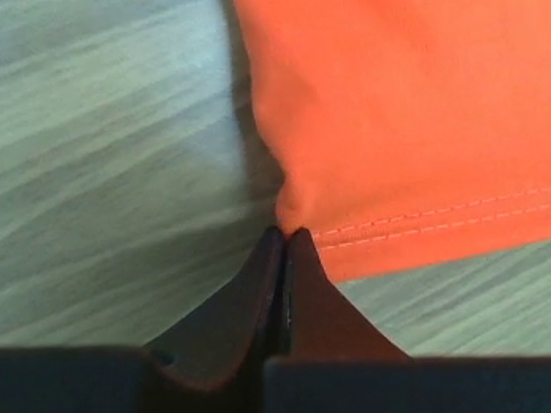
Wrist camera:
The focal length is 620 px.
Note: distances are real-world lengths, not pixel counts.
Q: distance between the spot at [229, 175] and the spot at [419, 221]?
approx 2.2 in
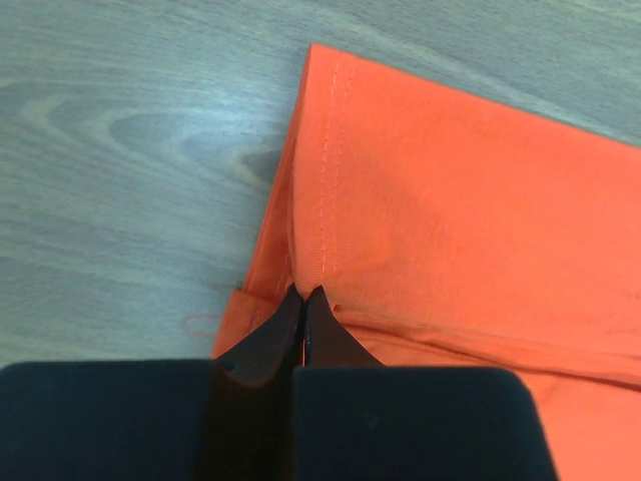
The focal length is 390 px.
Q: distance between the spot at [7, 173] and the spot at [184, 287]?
approx 3.0 in
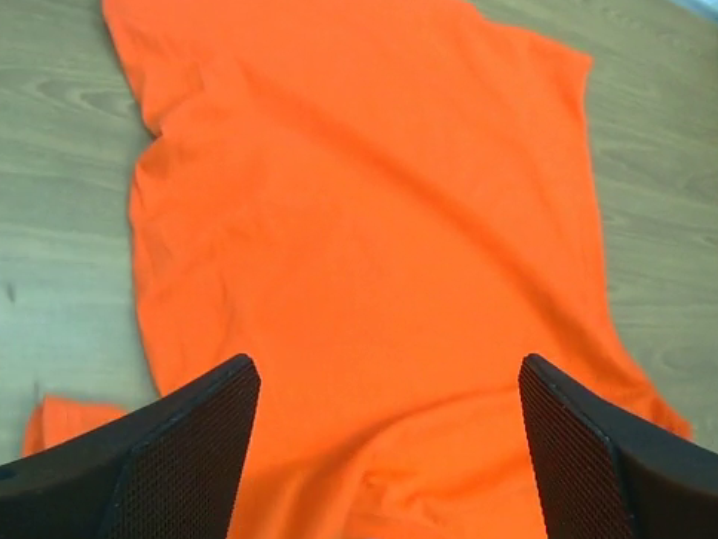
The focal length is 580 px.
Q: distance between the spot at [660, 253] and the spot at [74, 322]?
approx 21.9 in
